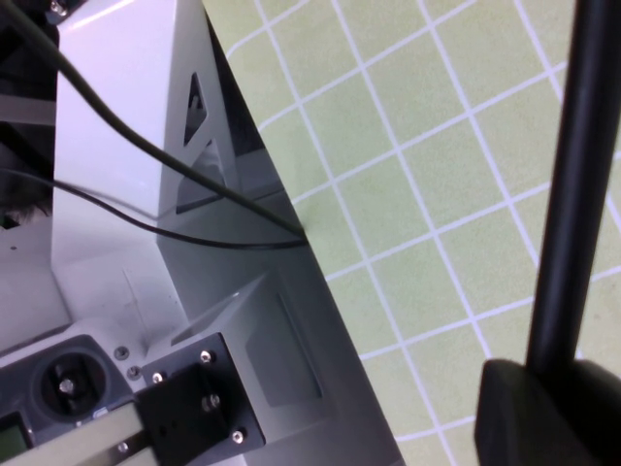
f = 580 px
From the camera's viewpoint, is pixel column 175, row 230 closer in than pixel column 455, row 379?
No
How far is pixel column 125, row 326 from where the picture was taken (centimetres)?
52.9cm or so.
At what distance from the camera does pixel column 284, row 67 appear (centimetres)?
Estimated at 32.3cm.
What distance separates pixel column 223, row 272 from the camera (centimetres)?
The camera is 55.6cm from pixel column 223, row 272.
